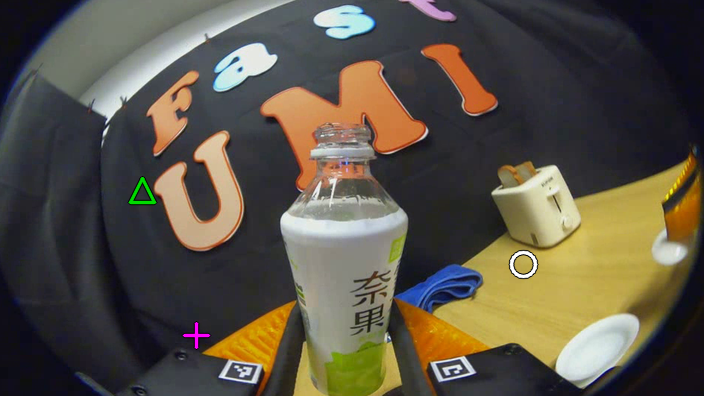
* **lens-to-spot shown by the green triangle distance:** 569 millimetres.
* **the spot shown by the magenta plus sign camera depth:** 467 millimetres.
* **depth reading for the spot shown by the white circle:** 392 millimetres.
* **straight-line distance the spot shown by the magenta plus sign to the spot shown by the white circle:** 863 millimetres.
